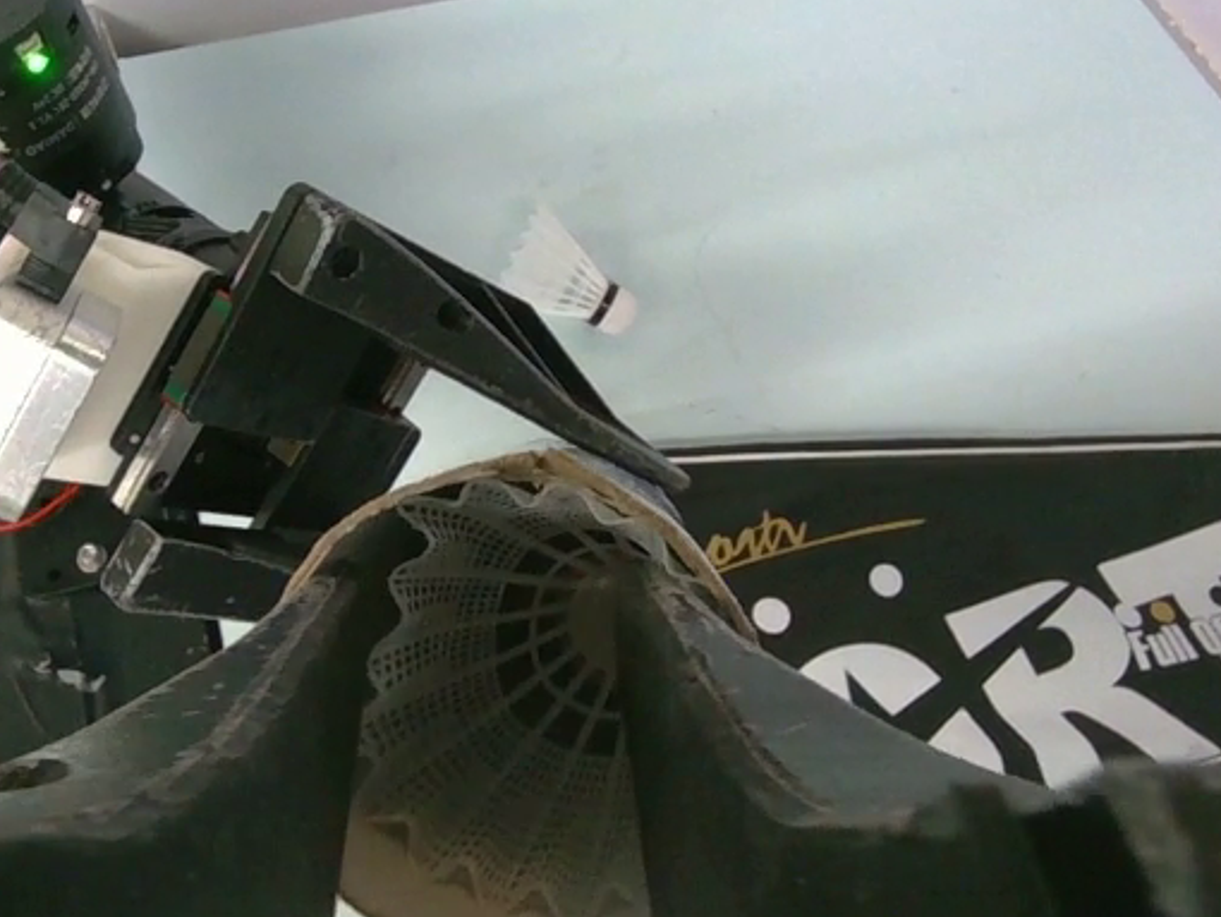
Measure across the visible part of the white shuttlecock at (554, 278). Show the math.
Real size: about 7.5 cm
Endpoints: (518, 242), (611, 335)
Size in pixels = sqrt((611 - 518)^2 + (335 - 242)^2) = 132 px
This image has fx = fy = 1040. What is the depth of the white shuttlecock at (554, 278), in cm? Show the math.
Distance from the camera = focal length * real size / size in pixels = 1040 * 7.5 / 132 = 59.1 cm
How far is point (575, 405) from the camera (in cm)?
27.4
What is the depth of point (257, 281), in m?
0.23
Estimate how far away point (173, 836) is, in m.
0.06
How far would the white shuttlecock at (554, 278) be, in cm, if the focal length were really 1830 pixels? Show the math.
Distance from the camera = focal length * real size / size in pixels = 1830 * 7.5 / 132 = 104.0 cm
